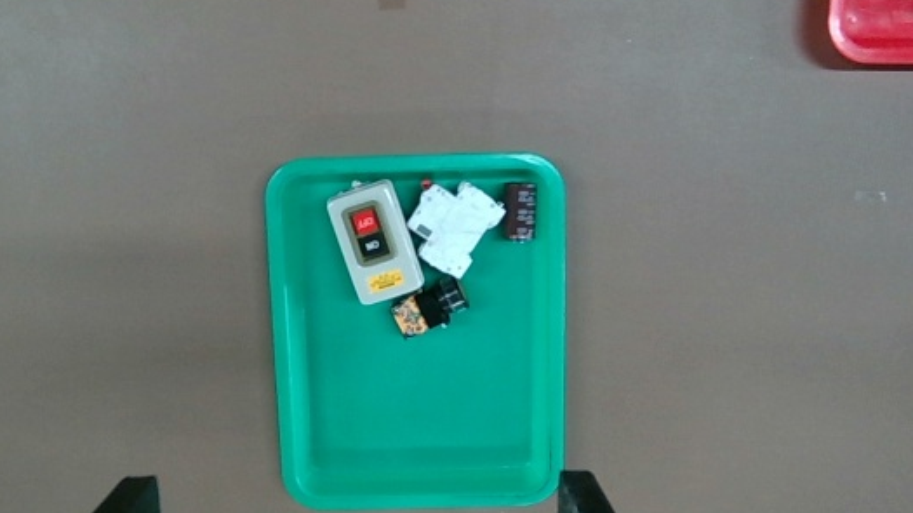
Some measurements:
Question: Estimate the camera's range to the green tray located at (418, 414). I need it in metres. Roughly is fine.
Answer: 0.65 metres from the camera.

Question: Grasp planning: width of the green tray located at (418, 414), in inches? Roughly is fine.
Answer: I'd estimate 11 inches.

